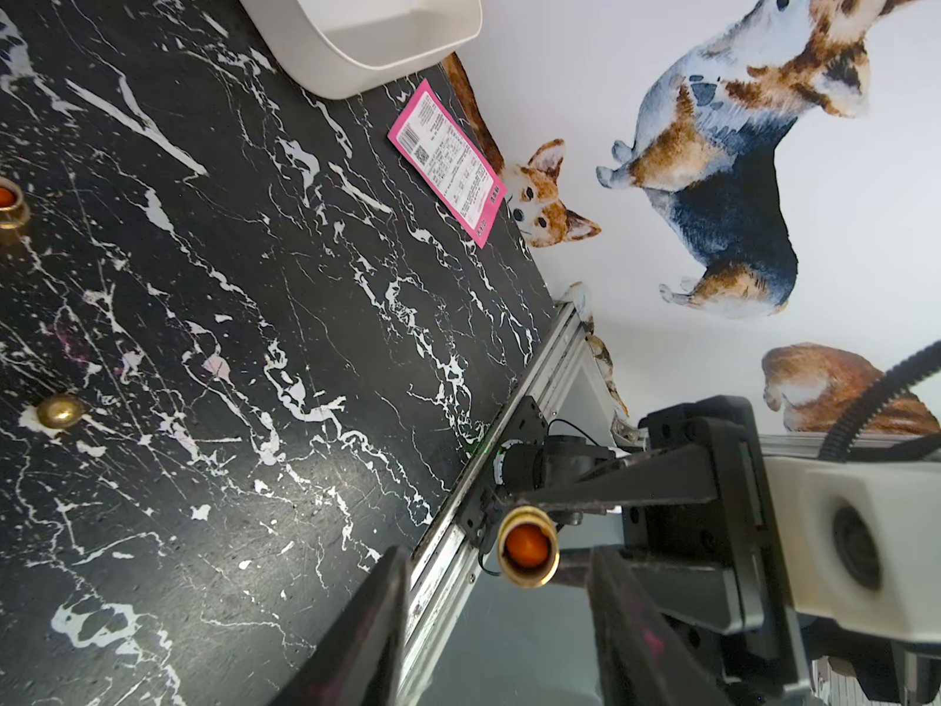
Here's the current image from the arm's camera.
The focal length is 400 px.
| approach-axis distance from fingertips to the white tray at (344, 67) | 32.3 cm |
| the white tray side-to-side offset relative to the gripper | 13.1 cm to the left |
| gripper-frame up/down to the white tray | 13.2 cm up |
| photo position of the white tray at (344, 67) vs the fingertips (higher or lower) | higher |
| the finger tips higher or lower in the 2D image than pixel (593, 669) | higher |
